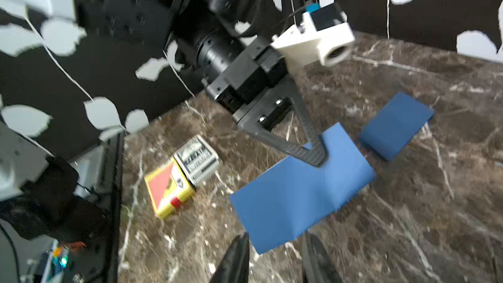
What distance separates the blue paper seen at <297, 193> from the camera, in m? 0.178 m.
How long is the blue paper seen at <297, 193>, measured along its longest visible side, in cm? 11.6 cm.
